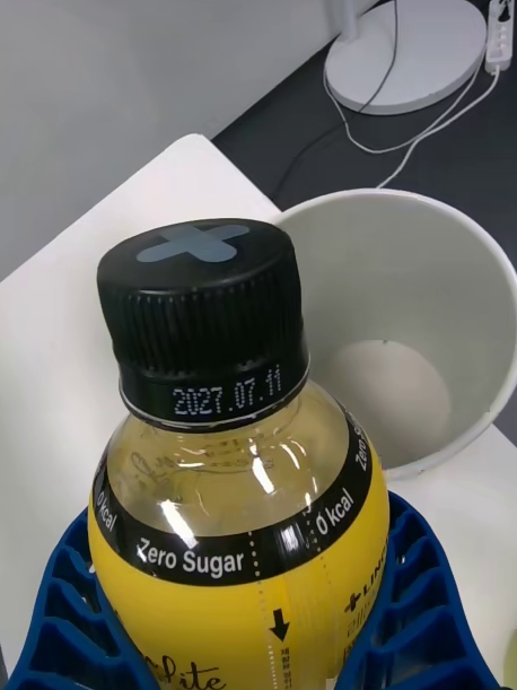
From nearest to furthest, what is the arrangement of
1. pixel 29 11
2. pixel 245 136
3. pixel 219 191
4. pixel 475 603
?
pixel 475 603 < pixel 219 191 < pixel 29 11 < pixel 245 136

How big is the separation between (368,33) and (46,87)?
1247 millimetres

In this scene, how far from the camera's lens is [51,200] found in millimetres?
1583

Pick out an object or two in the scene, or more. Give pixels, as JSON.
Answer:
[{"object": "black cap", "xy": [204, 307]}]

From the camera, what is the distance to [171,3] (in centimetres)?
138.1

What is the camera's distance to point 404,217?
1.071ft

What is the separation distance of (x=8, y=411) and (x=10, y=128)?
3.650 feet

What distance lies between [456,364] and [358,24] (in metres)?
1.907

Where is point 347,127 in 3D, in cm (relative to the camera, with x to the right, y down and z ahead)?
(33.4, -82.1, 166.6)

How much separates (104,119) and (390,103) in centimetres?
100.7

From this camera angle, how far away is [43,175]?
4.947 ft

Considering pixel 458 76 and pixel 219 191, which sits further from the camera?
pixel 458 76

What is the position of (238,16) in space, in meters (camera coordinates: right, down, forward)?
(-0.069, -1.155, 1.536)

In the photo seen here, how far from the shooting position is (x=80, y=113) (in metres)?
1.442

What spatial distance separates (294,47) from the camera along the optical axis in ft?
5.802

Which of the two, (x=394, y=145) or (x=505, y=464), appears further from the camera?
(x=394, y=145)

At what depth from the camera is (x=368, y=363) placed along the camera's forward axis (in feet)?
1.674

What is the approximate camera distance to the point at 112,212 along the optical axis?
754 mm
